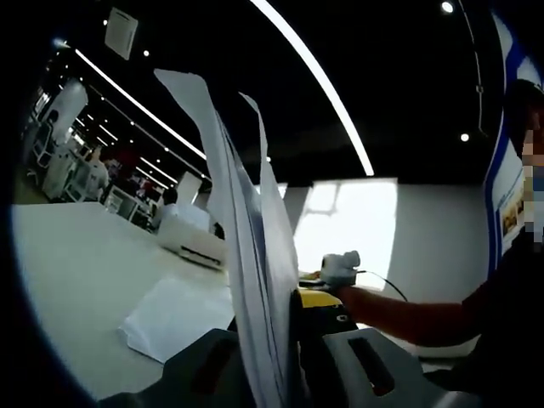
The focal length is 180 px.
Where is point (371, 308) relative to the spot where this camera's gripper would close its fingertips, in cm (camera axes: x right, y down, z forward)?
(15.9, 14.1, 14.0)

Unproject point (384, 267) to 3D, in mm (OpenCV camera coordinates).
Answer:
(1320, 853, 2073)

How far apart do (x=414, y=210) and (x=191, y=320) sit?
2820 millimetres

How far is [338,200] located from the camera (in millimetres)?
3054

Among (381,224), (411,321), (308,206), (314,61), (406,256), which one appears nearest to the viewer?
(411,321)

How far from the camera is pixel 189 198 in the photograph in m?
5.002

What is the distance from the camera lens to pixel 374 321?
0.827 feet

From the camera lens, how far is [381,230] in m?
2.353

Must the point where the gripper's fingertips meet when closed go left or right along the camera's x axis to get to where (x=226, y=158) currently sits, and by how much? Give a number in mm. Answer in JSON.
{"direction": "left", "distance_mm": 24}

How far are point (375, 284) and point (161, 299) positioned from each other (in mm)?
2471

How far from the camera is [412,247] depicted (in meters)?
1.955

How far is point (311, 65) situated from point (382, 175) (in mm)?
2187

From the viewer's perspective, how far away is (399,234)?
7.079 ft

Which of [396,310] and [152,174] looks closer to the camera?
[396,310]

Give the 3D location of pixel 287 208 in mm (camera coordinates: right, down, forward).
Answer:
(10, 86, 3626)

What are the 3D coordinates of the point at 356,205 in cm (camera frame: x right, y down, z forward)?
(113.8, 1.4, 280.3)

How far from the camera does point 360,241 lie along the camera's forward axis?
2.469 meters

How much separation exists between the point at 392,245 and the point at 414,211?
619mm

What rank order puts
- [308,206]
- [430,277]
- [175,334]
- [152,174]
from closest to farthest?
[175,334] → [430,277] → [308,206] → [152,174]

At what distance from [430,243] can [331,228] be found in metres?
1.611

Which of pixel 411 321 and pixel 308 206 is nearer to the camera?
pixel 411 321

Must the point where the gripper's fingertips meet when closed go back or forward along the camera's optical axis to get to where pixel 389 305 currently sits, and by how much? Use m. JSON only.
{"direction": "forward", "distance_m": 0.133}

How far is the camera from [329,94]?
1.574m

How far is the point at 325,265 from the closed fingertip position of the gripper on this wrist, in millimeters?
235

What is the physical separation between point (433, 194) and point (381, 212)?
932 mm

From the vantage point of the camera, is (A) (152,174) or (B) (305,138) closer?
(B) (305,138)

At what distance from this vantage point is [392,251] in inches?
83.33
